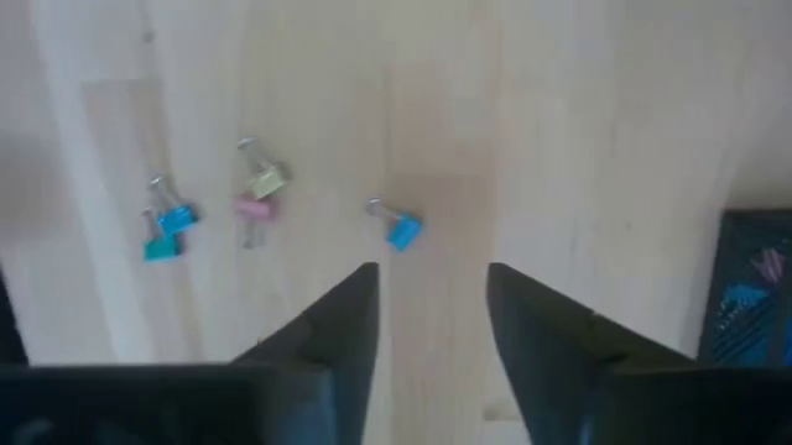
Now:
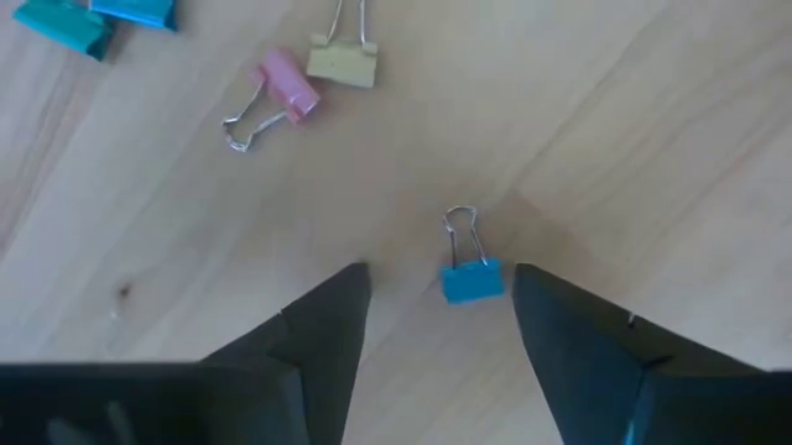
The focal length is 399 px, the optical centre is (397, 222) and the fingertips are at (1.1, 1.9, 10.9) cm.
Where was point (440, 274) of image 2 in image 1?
[388, 238]
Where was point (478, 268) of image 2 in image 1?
[401, 223]
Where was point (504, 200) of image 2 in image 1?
[386, 185]
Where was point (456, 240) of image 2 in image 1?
[382, 220]
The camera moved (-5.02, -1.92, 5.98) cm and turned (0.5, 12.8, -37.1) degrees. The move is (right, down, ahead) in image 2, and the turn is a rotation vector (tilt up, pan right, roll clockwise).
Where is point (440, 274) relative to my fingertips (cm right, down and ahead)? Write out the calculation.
Same point in image 1: (388, 238)
Lens distortion: small
Corrected for the turn = (388, 238) rotated by (-0.5, -12.8, 37.1) degrees = (294, 204)
Disparity in x = 294 - 440 = -146 px
Pixels from centre = 294 - 397 = -103 px
Depth = (focal length · move right - pixels from centre · move ahead) / disparity = (399 · (-5.02) - (-103) · 5.98) / (-146) = (-2002.98 - (-615.94)) / (-146) = -1387.04 / (-146) = 9.5 cm
Right of the camera = (x - centre x) · depth / focal length = (440 - 397) · 9.5 / 399 = 1.0 cm
Down from the camera = (y - centre y) · depth / focal length = (274 - 222) · 9.5 / 399 = 1.2 cm
Offset = (right, down, depth) - fingertips = (1.0, 1.2, 9.5) - (1.1, 1.9, 10.9) = (-0.1, -0.7, -1.4) cm
Between the fingers? maybe
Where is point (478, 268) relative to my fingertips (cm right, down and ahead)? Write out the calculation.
Same point in image 1: (401, 223)
Lens distortion: small
Corrected for the turn = (401, 223) rotated by (-0.5, -12.8, 37.1) degrees = (314, 200)
Disparity in x = 314 - 478 = -164 px
Pixels from centre = 314 - 397 = -83 px
Depth = (focal length · move right - pixels from centre · move ahead) / disparity = (399 · (-5.02) - (-83) · 5.98) / (-164) = (-2002.98 - (-496.34)) / (-164) = -1506.64 / (-164) = 9.2 cm
Right of the camera = (x - centre x) · depth / focal length = (478 - 397) · 9.2 / 399 = 1.9 cm
Down from the camera = (y - centre y) · depth / focal length = (268 - 222) · 9.2 / 399 = 1.1 cm
Offset = (right, down, depth) - fingertips = (1.9, 1.1, 9.2) - (1.1, 1.9, 10.9) = (0.8, -0.8, -1.7) cm
Between the fingers? maybe
